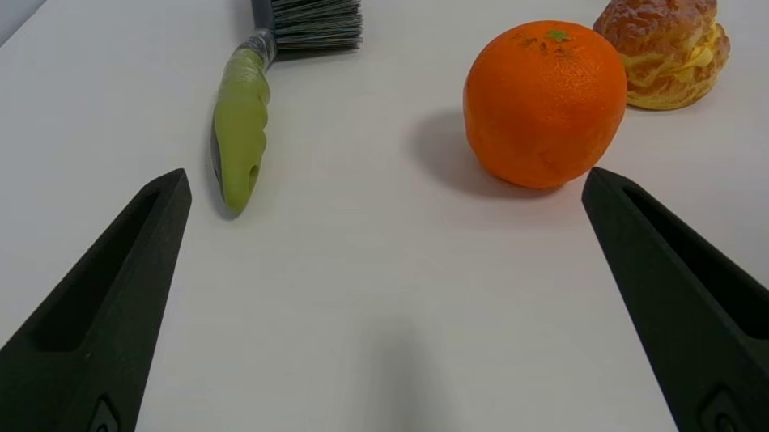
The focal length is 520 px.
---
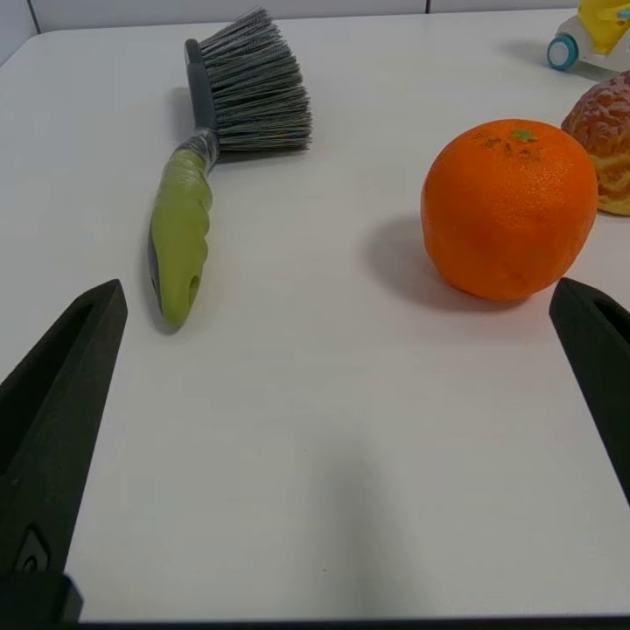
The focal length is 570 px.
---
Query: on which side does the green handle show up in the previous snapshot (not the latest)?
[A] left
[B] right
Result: A
